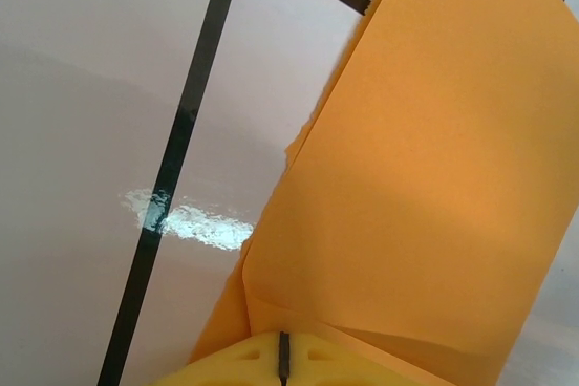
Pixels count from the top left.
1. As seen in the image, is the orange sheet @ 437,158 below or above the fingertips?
The orange sheet @ 437,158 appears above the fingertips in the image.
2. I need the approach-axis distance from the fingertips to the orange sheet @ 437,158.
34 mm from the fingertips.
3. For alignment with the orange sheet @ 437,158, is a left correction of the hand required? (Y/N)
N
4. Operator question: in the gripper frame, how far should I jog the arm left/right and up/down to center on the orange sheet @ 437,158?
Move 41 mm to the right and 34 mm up.
